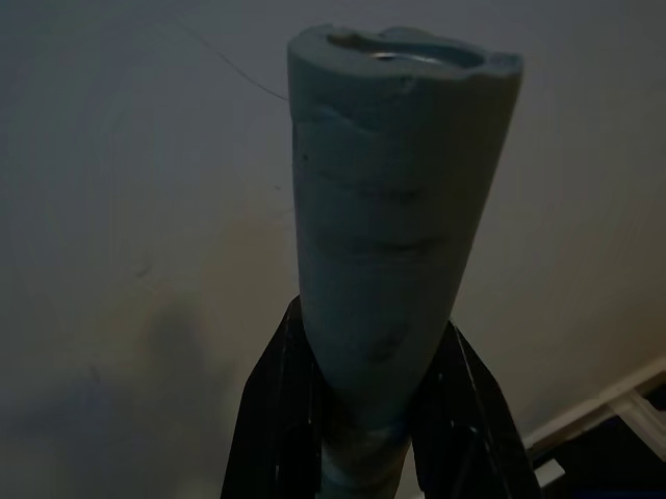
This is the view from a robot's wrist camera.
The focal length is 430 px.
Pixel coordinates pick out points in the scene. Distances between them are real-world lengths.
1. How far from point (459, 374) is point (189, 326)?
17.9 centimetres
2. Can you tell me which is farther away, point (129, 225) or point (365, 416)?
point (129, 225)
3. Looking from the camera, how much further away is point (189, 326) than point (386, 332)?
15.7 centimetres
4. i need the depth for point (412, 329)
6.3 centimetres
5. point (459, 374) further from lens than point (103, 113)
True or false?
false
